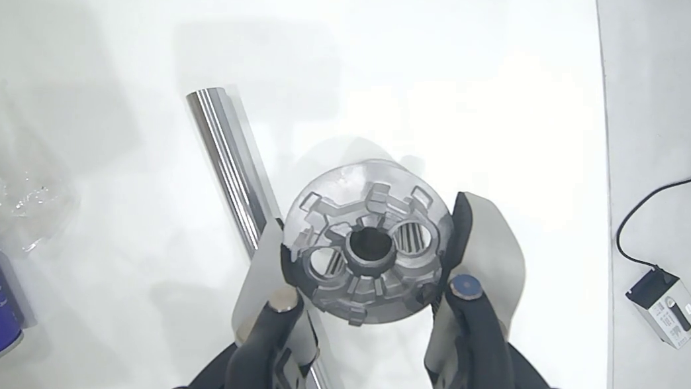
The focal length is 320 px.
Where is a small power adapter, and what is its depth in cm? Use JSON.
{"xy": [665, 311], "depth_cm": 83.0}
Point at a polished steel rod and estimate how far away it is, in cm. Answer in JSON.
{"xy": [230, 153], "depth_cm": 14.0}
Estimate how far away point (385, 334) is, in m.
0.19
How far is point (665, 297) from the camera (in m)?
0.81
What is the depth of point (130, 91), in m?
0.14
